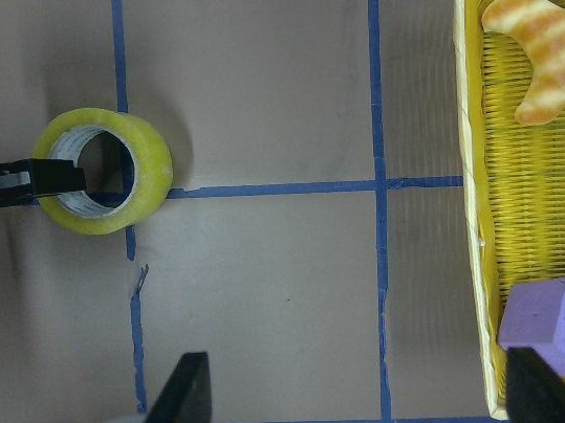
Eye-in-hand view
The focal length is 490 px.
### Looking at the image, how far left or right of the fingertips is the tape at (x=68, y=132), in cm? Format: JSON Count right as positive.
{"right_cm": -23.1}

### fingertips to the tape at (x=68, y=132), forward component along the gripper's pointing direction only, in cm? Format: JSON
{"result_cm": 26.8}

